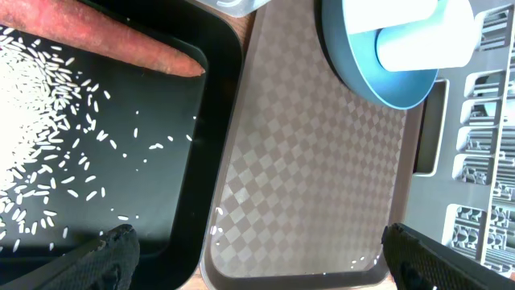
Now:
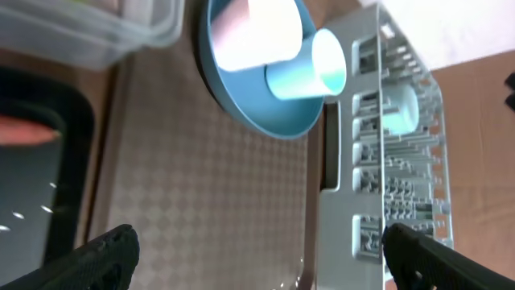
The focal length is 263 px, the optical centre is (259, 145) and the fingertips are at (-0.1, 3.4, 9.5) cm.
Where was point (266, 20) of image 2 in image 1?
out of view
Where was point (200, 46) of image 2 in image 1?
[324, 4]
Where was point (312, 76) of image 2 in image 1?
[439, 42]
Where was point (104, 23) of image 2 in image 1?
out of view
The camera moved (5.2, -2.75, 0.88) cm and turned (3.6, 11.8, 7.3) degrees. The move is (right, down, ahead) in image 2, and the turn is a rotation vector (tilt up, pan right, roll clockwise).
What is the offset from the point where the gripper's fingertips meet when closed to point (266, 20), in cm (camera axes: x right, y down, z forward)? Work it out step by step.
Same point in image 1: out of view, so can't triangulate
Depth by eye ≈ 23.4 cm
Right of the camera = (x − centre x) × depth ÷ focal length = (266 − 259) × 23.4 ÷ 263 = 0.6 cm
Down from the camera = (y − centre y) × depth ÷ focal length = (20 − 145) × 23.4 ÷ 263 = -11.1 cm
Offset = (right, down, depth) − fingertips = (0.6, -11.1, 23.4) − (-0.1, 3.4, 9.5) = (0.7, -14.5, 13.9) cm
If I closed now, would that point be between the fingertips? no
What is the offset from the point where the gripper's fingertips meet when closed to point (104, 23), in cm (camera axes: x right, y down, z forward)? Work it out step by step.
Same point in image 1: out of view, so can't triangulate
Depth by eye ≈ 13.5 cm
Right of the camera ≈ -8.1 cm
Down from the camera ≈ -6.4 cm
Offset = (right, down, depth) − fingertips = (-8.1, -6.4, 13.5) − (-0.1, 3.4, 9.5) = (-8.0, -9.8, 4.0) cm
If I closed now, would that point be between the fingertips? no
